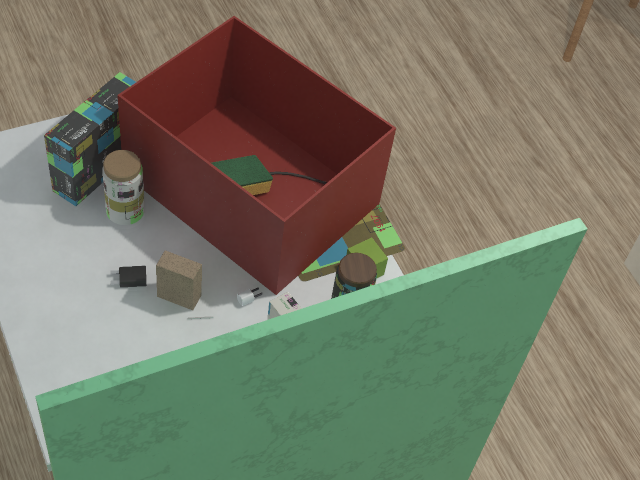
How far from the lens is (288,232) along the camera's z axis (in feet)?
6.236

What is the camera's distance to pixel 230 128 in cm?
226.0

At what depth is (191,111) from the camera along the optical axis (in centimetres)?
222.1

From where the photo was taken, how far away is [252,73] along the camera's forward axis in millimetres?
2207

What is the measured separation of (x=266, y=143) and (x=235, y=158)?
11.2cm

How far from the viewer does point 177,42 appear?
3.432m

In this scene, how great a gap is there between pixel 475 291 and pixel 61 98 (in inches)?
81.24

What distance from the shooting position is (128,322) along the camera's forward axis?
197.3 cm

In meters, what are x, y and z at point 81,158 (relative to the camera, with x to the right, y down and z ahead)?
(-0.433, -0.148, 2.034)

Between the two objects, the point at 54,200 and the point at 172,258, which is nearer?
the point at 172,258

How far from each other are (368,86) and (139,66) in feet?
2.266

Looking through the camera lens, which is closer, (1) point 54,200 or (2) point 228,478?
(2) point 228,478

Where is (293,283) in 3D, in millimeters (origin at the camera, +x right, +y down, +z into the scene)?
(-49, 80, 2056)

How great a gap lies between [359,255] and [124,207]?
45.1 cm

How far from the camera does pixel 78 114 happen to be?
80.12 inches

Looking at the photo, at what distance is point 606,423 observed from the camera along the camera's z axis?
109.62 inches

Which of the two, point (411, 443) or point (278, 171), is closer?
point (411, 443)
